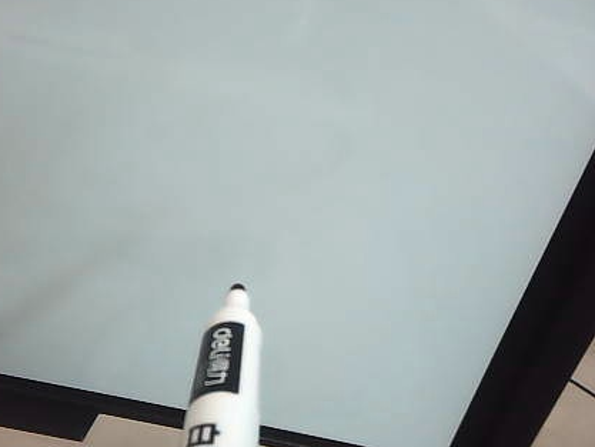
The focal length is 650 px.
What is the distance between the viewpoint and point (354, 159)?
0.30 metres

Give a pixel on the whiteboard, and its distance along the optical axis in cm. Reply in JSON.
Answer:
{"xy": [156, 136], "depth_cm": 30.3}

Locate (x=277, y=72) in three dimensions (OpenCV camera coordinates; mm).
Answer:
(-9, -66, 288)

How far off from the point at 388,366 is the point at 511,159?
13.1 cm

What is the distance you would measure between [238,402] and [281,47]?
0.20 m

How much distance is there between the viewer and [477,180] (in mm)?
308

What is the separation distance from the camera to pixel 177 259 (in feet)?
1.09

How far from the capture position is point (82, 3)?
0.914 feet

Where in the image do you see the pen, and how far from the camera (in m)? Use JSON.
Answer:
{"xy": [213, 422], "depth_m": 0.115}

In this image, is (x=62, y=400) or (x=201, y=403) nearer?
(x=201, y=403)

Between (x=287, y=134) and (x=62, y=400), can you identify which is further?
(x=62, y=400)

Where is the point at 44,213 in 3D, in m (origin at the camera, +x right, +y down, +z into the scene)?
(-0.128, -0.005, 0.324)

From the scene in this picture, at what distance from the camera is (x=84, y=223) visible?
326 millimetres

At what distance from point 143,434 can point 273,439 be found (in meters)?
0.95

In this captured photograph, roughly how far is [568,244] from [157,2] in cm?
21.8

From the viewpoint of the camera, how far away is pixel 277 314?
0.35 metres

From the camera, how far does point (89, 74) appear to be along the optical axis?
0.958ft

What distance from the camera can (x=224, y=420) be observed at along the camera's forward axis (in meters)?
0.12

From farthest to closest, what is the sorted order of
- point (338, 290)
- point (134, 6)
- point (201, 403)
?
point (338, 290) > point (134, 6) > point (201, 403)
